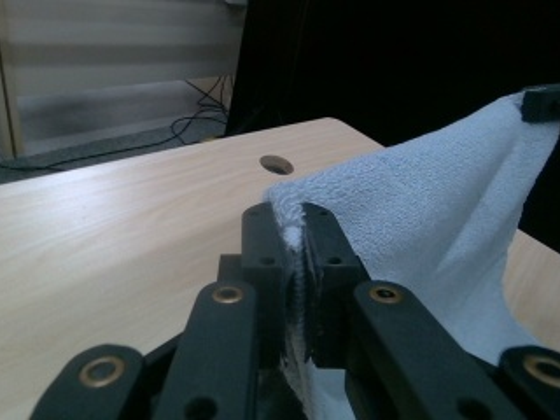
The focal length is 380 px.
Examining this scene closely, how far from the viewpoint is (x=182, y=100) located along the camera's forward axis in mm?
2176

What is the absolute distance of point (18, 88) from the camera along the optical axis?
1245mm

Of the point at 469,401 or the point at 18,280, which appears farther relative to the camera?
the point at 18,280

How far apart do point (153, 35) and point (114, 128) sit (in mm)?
473

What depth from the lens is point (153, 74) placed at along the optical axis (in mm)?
1627

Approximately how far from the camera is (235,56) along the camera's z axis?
193.7 centimetres

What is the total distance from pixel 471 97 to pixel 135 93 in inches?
65.80

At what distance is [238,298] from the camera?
0.072 meters

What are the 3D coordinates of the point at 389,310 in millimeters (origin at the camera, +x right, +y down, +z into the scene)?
(19, 18, 70)

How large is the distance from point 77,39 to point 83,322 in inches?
54.14

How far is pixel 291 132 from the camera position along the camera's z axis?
2.097ft

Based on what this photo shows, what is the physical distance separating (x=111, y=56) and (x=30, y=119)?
1.657 feet

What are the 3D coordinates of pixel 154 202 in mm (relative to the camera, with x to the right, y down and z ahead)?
(-137, -9, 405)

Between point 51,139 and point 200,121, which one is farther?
point 200,121

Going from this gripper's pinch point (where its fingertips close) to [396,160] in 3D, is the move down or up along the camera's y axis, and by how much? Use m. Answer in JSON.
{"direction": "up", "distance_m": 0.033}

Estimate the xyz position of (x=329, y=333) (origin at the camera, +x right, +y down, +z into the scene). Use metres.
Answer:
(0.011, 0.027, 0.085)

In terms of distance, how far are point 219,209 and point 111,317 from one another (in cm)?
17.7

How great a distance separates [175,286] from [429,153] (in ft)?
0.750

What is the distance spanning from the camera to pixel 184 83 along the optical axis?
7.661ft

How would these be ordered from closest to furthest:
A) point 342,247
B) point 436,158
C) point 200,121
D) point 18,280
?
1. point 342,247
2. point 436,158
3. point 18,280
4. point 200,121

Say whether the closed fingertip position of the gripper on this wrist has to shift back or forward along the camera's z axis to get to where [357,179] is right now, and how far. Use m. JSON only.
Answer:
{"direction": "forward", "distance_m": 0.065}

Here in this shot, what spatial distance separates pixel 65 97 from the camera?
71.60 inches

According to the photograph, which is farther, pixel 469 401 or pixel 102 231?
pixel 102 231

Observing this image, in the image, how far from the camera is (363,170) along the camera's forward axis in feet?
0.601

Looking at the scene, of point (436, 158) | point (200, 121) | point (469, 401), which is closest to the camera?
point (469, 401)

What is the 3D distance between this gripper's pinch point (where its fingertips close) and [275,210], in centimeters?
1.0

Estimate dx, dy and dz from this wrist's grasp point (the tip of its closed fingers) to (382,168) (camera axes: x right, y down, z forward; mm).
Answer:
(50, -28, 78)
